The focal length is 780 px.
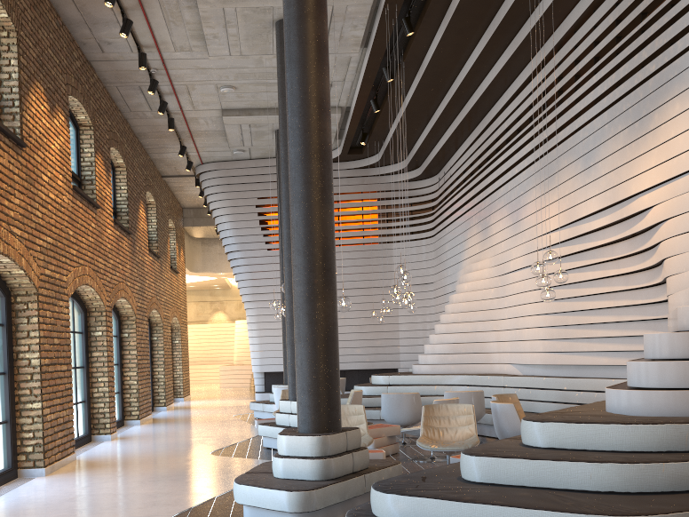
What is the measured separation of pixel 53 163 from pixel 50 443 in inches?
144

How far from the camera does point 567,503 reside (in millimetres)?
4045

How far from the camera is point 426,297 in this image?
1863 cm

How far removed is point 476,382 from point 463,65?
16.4 feet

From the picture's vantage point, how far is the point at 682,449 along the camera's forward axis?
4.51 m

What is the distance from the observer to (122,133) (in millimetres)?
15444

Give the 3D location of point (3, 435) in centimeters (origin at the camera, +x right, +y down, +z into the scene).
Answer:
(-395, 203, 870)

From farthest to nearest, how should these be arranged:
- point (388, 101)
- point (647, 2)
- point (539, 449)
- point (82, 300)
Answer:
1. point (388, 101)
2. point (82, 300)
3. point (647, 2)
4. point (539, 449)

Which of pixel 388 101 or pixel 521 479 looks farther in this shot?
pixel 388 101

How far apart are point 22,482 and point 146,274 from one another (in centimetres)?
922

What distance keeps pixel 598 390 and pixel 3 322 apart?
24.5ft

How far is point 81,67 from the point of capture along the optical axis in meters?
12.4

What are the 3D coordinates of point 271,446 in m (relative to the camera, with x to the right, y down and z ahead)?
(-1.05, 2.69, 10.99)

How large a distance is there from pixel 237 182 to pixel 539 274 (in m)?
11.6

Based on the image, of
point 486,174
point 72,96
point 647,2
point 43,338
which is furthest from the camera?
point 486,174

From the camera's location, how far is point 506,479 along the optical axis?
14.9 ft

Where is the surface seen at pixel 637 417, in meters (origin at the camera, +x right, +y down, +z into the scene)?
(1.83, 0.99, 4.92)

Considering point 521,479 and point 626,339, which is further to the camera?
point 626,339

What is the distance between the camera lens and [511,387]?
11917mm

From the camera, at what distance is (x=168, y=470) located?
9180mm

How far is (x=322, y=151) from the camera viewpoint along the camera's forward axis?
666 centimetres

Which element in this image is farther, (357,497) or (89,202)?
(89,202)

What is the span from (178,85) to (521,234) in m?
6.56
